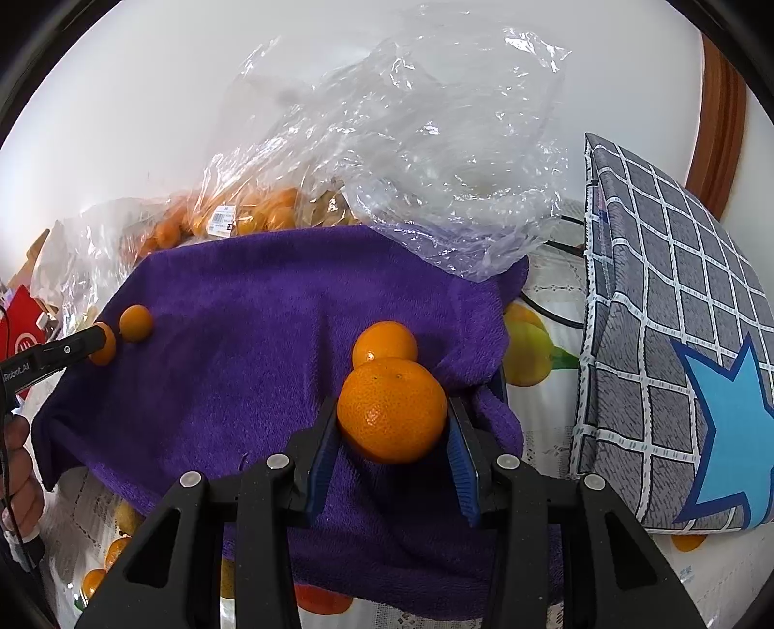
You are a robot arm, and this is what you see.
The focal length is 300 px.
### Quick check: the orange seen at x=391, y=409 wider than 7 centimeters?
No.

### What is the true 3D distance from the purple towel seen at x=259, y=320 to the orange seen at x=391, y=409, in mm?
141

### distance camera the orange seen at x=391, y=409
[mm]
101

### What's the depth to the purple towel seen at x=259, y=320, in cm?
20.0

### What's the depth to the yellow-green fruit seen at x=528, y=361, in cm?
16.3

